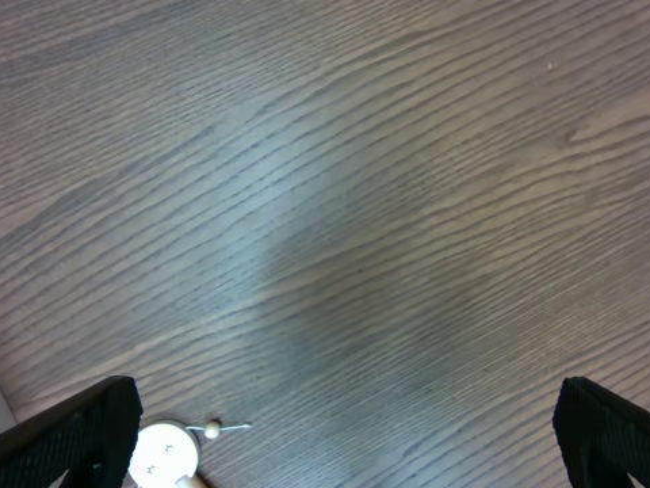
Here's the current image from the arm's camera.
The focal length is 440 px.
### Distance of pixel column 165, row 198 from camera < 600mm? Reply YES or NO.
YES

### the depth at pixel column 600, row 349, in mm? Digits only.
347

### What depth does the camera see pixel column 102, row 293 at, in mm? Digits only.
319

### Report the depth value at pixel column 478, row 134. (in mm) Digits only.
332

### Tell me the distance from the camera to pixel column 396, row 296. (in mm) Digits only.
334

### Tell me the distance from the viewpoint to pixel column 339, row 320. (in mm) Digits only.
332

### how far away is pixel column 314, row 175 from the camera in this shot
(in mm) Digits only.
325

